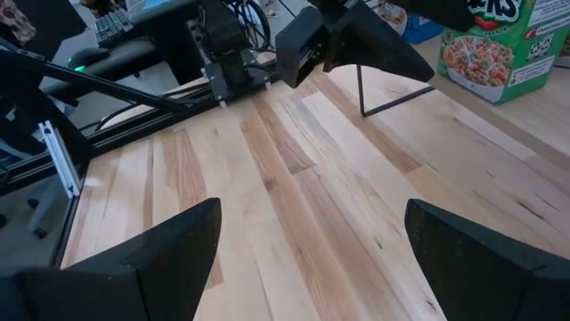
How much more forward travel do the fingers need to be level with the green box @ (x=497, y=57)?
0.125 m forward.
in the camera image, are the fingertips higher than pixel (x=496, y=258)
Yes.
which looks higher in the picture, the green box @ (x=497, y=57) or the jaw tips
The green box @ (x=497, y=57) is higher in the picture.
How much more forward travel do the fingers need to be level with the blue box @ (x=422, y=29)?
0.256 m forward.
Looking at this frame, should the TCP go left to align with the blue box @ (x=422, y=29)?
No
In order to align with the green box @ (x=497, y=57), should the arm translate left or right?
Right, as far as I can tell.
